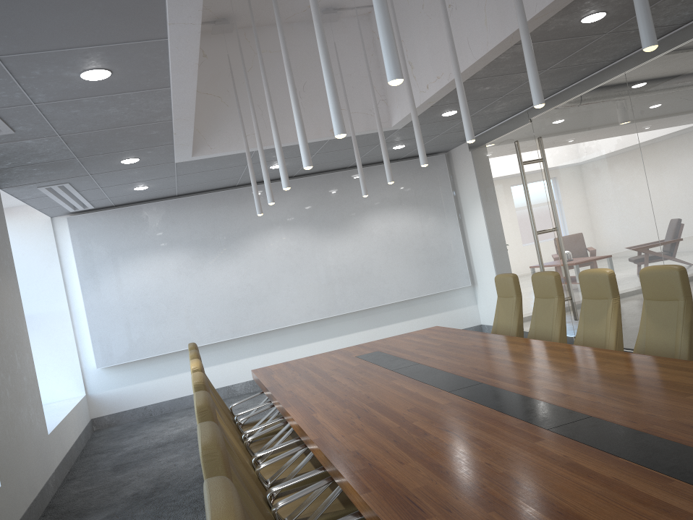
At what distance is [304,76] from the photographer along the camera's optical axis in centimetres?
815

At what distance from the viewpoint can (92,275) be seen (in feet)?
33.5

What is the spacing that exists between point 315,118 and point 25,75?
4376mm

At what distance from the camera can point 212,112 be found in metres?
7.83

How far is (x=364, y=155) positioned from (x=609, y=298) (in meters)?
5.75

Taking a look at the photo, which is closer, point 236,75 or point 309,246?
point 236,75

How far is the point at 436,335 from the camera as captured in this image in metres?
7.08

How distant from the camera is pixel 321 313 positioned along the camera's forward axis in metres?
11.1

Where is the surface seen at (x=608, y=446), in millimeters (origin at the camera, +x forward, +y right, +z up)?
(2808, 1143, -813)

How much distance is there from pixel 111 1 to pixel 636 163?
6025mm

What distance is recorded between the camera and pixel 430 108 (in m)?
7.78

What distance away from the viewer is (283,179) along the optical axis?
18.5ft

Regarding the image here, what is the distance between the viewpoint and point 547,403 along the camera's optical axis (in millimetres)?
3635

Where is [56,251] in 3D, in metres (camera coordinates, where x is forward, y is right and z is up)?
(10.24, -4.65, 0.14)

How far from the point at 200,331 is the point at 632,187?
6841 mm

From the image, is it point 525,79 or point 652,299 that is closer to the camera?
point 652,299

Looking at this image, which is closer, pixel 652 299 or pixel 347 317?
pixel 652 299

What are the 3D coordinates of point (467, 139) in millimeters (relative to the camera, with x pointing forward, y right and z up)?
(5032, 951, 942)

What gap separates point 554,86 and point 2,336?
685cm

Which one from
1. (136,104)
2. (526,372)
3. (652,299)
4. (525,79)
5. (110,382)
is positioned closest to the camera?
(526,372)

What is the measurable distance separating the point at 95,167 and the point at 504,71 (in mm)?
4636

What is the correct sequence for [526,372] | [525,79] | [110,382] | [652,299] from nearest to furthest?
1. [526,372]
2. [652,299]
3. [525,79]
4. [110,382]

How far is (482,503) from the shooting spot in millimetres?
2488
